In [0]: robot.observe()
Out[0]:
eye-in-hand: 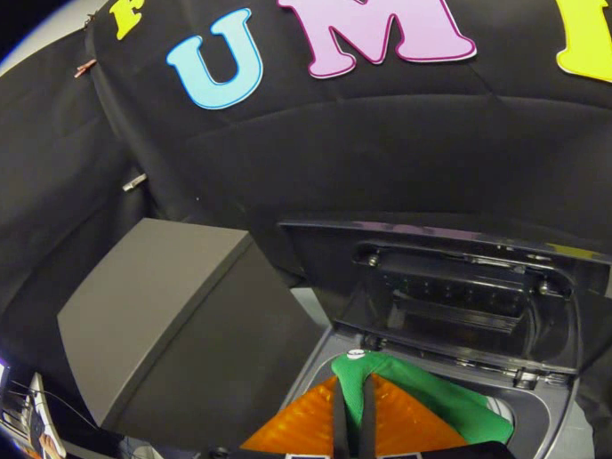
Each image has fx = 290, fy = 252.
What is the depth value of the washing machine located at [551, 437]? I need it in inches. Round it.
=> ~6 inches
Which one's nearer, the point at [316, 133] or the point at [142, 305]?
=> the point at [142, 305]
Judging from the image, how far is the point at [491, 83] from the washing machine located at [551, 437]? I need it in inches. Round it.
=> ~26 inches
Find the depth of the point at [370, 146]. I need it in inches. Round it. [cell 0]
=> ~26 inches
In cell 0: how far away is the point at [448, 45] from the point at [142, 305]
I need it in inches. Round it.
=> ~27 inches
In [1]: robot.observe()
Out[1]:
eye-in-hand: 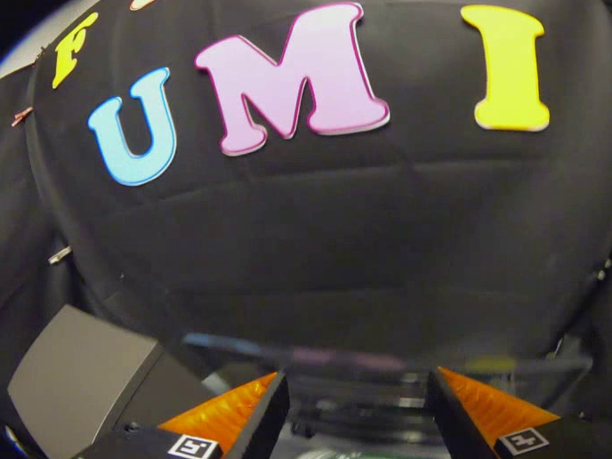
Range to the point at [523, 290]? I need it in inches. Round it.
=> ~22 inches
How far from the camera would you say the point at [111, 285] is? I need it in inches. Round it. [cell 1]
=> ~40 inches
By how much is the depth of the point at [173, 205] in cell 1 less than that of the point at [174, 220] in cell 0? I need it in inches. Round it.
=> 22 inches
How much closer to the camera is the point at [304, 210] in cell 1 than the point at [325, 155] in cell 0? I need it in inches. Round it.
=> 4 inches
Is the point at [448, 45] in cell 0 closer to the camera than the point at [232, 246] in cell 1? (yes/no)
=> yes
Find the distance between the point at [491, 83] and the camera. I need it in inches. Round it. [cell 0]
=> ~16 inches
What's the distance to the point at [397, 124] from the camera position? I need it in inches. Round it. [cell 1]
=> ~19 inches
